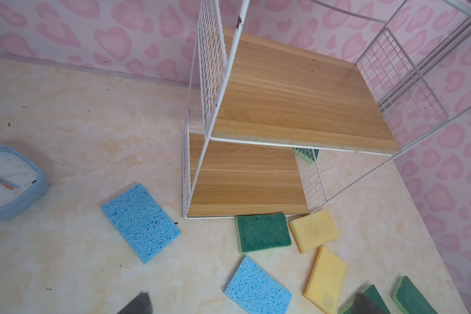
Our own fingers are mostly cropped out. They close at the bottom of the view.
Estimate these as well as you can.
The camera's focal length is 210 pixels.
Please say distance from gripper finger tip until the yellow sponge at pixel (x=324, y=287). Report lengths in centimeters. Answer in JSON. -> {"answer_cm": 41.1}
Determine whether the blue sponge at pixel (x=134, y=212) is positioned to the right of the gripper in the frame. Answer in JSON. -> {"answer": false}
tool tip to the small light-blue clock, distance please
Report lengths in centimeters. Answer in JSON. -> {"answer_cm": 43.5}
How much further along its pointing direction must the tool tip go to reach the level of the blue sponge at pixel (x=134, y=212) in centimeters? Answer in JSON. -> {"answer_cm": 25.5}
